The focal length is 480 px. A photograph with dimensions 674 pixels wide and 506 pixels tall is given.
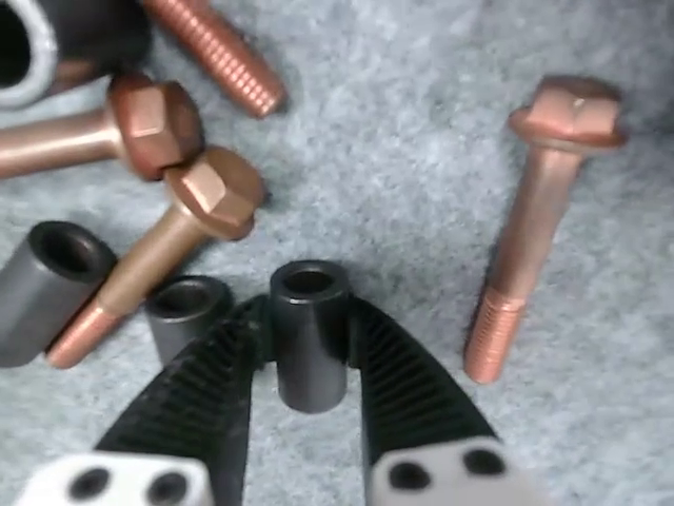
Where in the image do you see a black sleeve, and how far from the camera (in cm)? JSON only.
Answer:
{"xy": [311, 353], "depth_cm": 10.6}

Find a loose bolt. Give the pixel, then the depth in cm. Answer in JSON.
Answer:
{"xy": [542, 211], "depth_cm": 9.6}

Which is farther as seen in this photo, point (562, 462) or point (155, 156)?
point (562, 462)

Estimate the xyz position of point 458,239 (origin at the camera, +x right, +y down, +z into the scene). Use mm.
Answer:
(30, -2, 110)

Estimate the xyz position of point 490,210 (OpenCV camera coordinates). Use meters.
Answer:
(0.036, -0.008, 0.107)

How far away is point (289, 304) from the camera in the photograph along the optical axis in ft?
0.328

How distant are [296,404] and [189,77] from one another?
7.8 centimetres

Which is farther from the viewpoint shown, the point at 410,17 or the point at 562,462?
the point at 562,462

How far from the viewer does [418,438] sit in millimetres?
85

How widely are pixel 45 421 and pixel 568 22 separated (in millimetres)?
165

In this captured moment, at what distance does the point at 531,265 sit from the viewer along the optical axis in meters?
0.103

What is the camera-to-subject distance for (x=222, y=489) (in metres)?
0.084

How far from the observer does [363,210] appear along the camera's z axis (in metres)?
0.108

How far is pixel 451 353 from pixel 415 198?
1.82 inches

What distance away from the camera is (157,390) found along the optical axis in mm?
96

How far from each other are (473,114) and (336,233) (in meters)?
0.039

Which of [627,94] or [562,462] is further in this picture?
[562,462]

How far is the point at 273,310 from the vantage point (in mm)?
105

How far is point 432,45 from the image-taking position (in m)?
0.092
